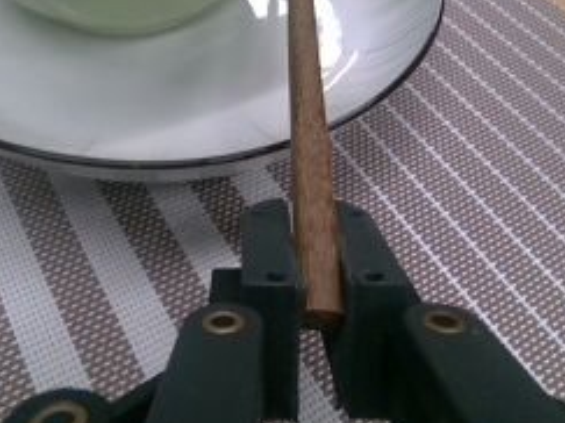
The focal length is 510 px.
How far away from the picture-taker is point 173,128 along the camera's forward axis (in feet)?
0.47

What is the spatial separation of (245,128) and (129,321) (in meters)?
0.06

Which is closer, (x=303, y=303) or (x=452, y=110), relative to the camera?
(x=303, y=303)

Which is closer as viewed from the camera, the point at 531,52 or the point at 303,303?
the point at 303,303

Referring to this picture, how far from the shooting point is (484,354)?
2.60 inches

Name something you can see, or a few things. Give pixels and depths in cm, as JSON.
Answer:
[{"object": "brown chopstick", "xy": [310, 133], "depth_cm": 9.6}]

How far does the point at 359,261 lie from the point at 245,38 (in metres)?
0.11

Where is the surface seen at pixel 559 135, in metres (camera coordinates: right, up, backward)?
(0.092, 0.025, -0.174)

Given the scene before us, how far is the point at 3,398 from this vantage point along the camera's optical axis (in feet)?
0.35

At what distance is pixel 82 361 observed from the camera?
0.374 ft

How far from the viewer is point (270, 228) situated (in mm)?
95

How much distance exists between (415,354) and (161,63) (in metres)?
0.12

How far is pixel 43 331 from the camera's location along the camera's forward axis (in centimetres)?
11.6

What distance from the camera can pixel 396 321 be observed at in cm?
7.7

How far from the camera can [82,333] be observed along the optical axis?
117 millimetres

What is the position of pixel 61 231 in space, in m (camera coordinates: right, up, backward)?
(-0.059, -0.005, -0.131)

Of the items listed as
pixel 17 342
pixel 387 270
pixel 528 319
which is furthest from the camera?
pixel 528 319

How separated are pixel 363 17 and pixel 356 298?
127 millimetres
